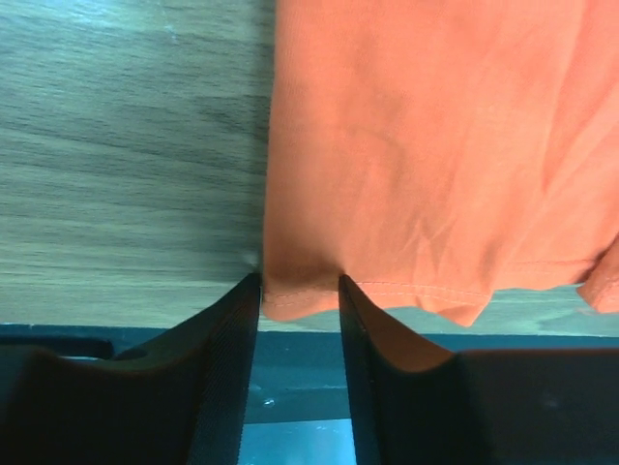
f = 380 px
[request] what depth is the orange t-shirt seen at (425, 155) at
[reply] Approximately 113 millimeters.
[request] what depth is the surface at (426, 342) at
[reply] Approximately 83 millimeters.
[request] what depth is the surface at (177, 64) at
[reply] Approximately 87 millimeters.
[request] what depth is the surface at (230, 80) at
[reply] Approximately 92 millimeters.
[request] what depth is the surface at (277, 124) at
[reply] Approximately 100 millimeters.
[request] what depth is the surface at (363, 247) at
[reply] Approximately 140 millimeters.
